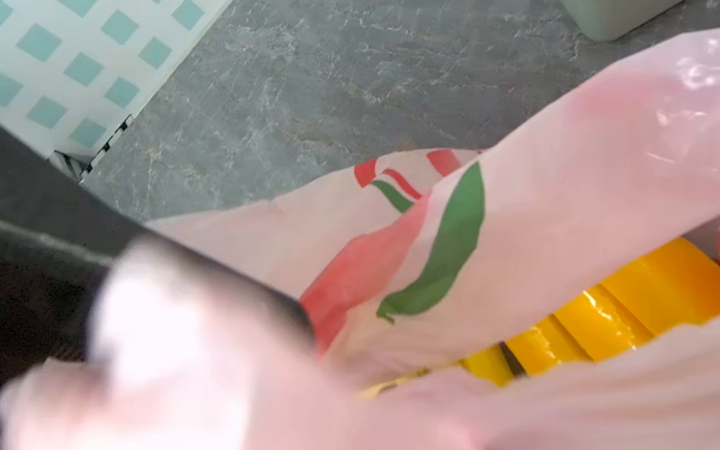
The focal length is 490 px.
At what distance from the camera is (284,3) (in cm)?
50.8

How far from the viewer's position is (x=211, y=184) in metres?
0.480

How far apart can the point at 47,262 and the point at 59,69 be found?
2.054 feet

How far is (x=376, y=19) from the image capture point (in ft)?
1.427

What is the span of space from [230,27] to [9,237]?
528mm

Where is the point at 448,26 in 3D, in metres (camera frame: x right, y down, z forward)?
(0.076, -0.158, 0.393)

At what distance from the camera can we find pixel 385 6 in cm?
43.4

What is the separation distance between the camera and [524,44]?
0.354 m

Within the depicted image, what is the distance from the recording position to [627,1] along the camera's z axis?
29.3 cm

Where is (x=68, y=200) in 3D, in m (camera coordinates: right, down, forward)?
(-0.039, -0.004, 0.072)

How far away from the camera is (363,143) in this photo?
40.3cm

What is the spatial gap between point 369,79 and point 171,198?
0.228 metres

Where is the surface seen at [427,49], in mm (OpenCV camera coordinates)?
(58, -141, 398)

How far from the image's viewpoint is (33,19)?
541 millimetres

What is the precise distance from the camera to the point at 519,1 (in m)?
0.366
